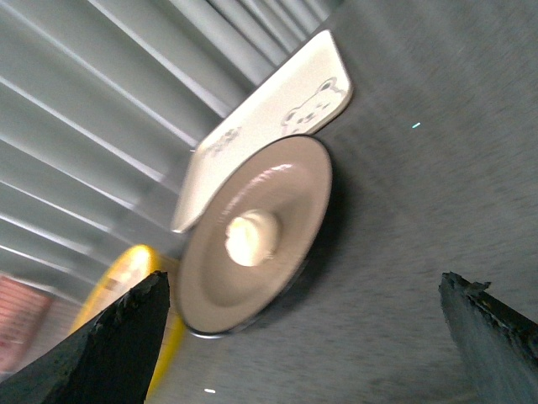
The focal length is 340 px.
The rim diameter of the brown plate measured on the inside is 199 millimeters.
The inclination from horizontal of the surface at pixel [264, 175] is 31 deg.
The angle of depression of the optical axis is 29 deg.
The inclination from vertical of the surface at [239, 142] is 89 deg.
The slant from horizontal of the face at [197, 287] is 26 deg.
